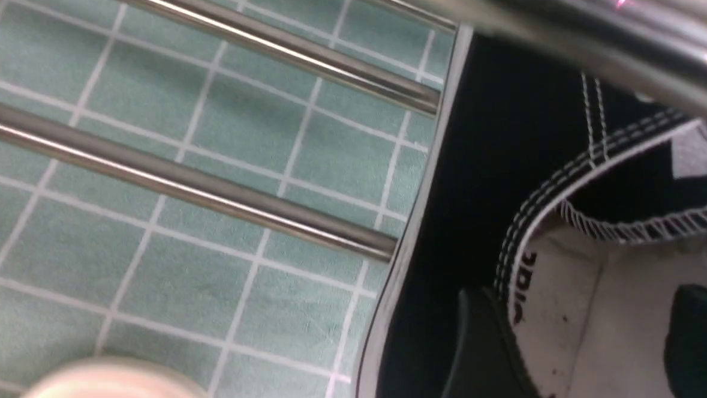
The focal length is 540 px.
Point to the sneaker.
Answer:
(500, 158)

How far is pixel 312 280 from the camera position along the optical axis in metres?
0.25

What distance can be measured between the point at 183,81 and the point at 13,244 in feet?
0.32

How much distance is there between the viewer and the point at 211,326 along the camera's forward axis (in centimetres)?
23.4

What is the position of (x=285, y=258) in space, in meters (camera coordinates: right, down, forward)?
(-0.031, 0.027, 0.247)

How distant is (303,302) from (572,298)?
11.8 centimetres

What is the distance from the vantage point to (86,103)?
0.24 m

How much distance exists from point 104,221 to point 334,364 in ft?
0.38

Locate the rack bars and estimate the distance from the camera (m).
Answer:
[182,186], 0.235 m

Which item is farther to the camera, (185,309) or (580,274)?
(185,309)

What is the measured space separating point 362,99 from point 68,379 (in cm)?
17.2

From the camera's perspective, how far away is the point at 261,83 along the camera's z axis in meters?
0.26

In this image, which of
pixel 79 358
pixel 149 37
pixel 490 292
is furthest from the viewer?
pixel 149 37

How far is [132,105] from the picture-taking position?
24.8cm

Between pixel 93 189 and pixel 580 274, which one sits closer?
pixel 580 274

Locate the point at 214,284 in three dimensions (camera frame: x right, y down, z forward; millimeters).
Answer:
(-60, 37, 239)

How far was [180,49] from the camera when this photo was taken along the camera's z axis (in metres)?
0.26

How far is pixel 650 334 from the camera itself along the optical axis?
0.15 m

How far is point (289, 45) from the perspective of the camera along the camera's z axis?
10.46 inches
